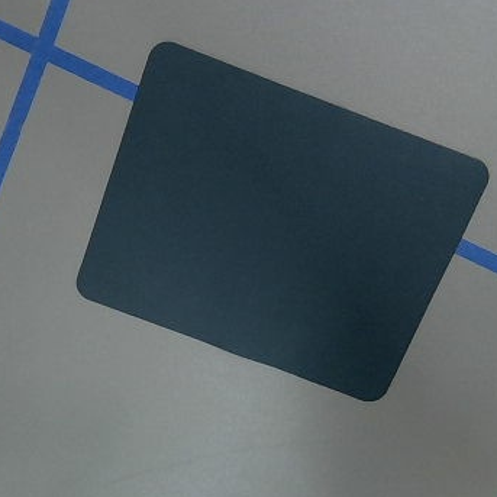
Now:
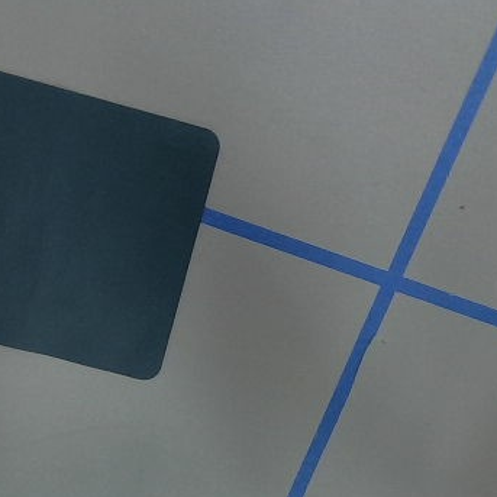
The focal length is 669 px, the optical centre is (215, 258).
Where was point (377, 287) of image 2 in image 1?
out of view
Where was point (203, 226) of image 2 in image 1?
[456, 257]
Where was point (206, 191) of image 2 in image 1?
[466, 222]
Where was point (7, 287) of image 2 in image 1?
[246, 297]
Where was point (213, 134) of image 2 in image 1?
[484, 165]
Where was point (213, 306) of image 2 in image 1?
[450, 336]
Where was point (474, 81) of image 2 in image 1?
out of view
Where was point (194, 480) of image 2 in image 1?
out of view
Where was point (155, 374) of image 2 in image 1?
[379, 397]
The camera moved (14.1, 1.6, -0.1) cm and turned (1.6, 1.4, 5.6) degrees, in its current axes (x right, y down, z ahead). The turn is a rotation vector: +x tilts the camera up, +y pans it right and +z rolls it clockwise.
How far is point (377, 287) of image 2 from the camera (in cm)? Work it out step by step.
In image 1: out of view, so can't triangulate
Depth by eye ≈ 41.4 cm
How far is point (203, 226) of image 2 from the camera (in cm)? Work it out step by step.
In image 1: (456, 257)
Lens distortion: small
Corrected for the turn = (456, 257) rotated by (-1.6, -1.4, -5.6) degrees = (437, 253)
Parallax in x = 437 - 203 = 234 px
Pixels from centre = 437 - 215 = 222 px
Depth = (focal length · move right - pixels from centre · move ahead) / parallax = (669 · 14.1 - 222 · (-0.1)) / 234 = (9432.9 - (-22.2)) / 234 = 9455.1 / 234 = 40.4 cm
